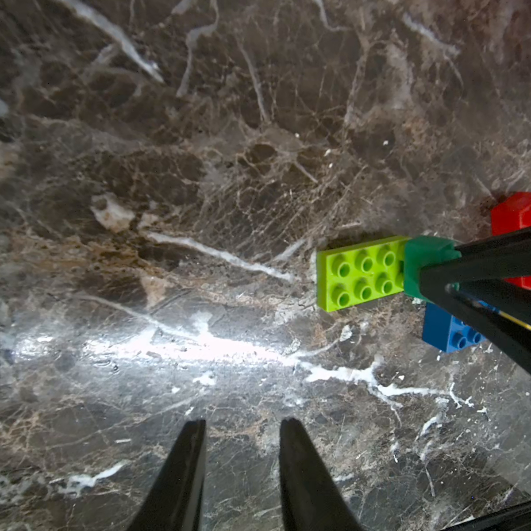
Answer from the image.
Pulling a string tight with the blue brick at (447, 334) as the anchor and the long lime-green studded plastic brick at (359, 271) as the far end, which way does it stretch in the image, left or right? Left
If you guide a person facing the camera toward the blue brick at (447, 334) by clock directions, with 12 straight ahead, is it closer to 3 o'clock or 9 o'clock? 9 o'clock
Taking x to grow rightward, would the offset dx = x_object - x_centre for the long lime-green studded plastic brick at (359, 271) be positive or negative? Positive
